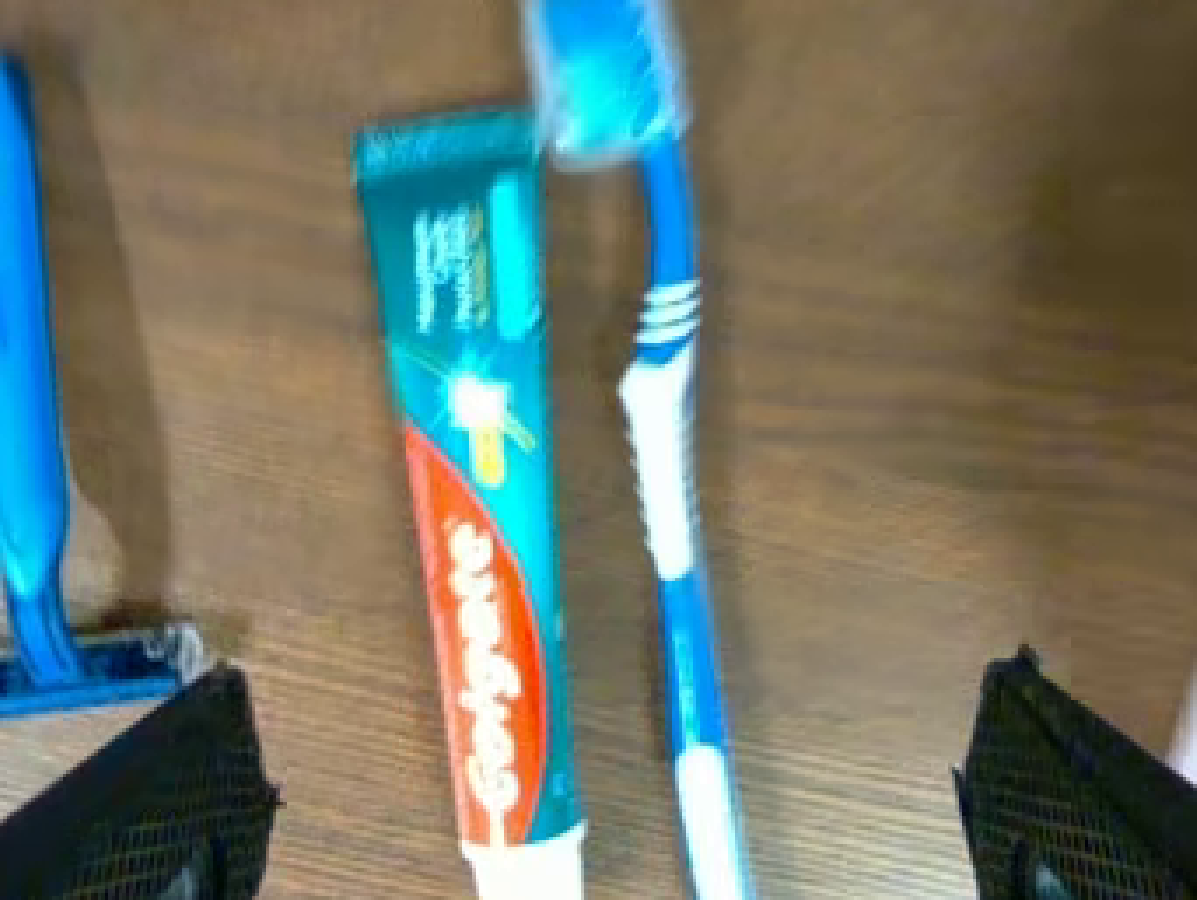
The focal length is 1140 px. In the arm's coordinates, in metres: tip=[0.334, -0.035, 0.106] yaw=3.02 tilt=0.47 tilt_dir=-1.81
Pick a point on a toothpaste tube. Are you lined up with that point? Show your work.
Toothpaste tube: at (477, 583)
Going straight down, the gripper lands at: (583, 515)
Offset right in the picture: about -0.018 m
Offset up in the picture: about -0.008 m
Picture right, in the arm's axes = (cos(yaw), sin(yaw)) = (cos(3.02), sin(3.02)) = (-0.993, 0.121)
Picture up, in the arm's axes = (-sin(yaw), cos(yaw)) = (-0.121, -0.993)
Move = offset right * picture right + offset up * picture up = -0.018 * (-0.993, 0.121) + (-0.008) * (-0.121, -0.993) = (0.019, 0.006) m
New position = tip + move = (0.334, -0.035) + (0.019, 0.006) = (0.353, -0.029) m
Distance to move = sqrt(0.019^2 + 0.006^2) = 0.01992 m
Lined up (within 0.02 m)? 0.01992 < 0.02, so yes
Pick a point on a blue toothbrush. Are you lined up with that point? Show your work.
Blue toothbrush: at (659, 393)
Going straight down, the gripper lands at: (583, 515)
Offset right in the picture: about 0.013 m
Offset up in the picture: about 0.023 m
Picture right, in the arm's axes = (cos(yaw), sin(yaw)) = (cos(3.02), sin(3.02)) = (-0.993, 0.121)
Picture up, in the arm's axes = (-sin(yaw), cos(yaw)) = (-0.121, -0.993)
Move = offset right * picture right + offset up * picture up = 0.013 * (-0.993, 0.121) + 0.023 * (-0.121, -0.993) = (-0.016, -0.021) m
New position = tip + move = (0.334, -0.035) + (-0.016, -0.021) = (0.318, -0.056) m
Distance to move = sqrt((-0.016)^2 + (-0.021)^2) = 0.026 m
Lined up (within 0.02 m)? 0.026 >= 0.02, so no
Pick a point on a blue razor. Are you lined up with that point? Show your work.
Blue razor: at (12, 407)
Going straight down, the gripper lands at: (583, 515)
Offset right in the picture: about -0.095 m
Offset up in the picture: about 0.021 m
Picture right, in the arm's axes = (cos(yaw), sin(yaw)) = (cos(3.02), sin(3.02)) = (-0.993, 0.121)
Picture up, in the arm's axes = (-sin(yaw), cos(yaw)) = (-0.121, -0.993)
Move = offset right * picture right + offset up * picture up = -0.095 * (-0.993, 0.121) + 0.021 * (-0.121, -0.993) = (0.092, -0.032) m
New position = tip + move = (0.334, -0.035) + (0.092, -0.032) = (0.426, -0.067) m
Distance to move = sqrt(0.092^2 + (-0.032)^2) = 0.097 m
Lined up (within 0.02 m)? 0.097 >= 0.02, so no
